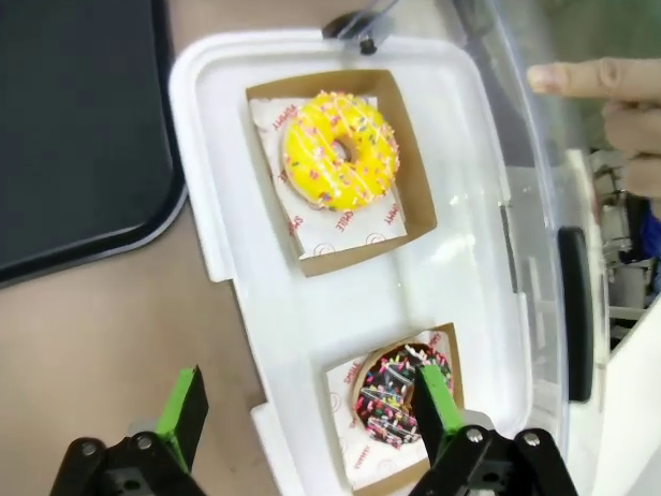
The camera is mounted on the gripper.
the spot at pixel x=412, y=206 z distance from camera (cm): 29.3
more distant: the spot at pixel x=456, y=464 or the spot at pixel x=496, y=327: spot at pixel x=496, y=327
depth at the spot at pixel x=496, y=393 (cm): 31.4
point-to-point distance the spot at pixel x=416, y=225–the spot at pixel x=412, y=206 (cm): 1.5
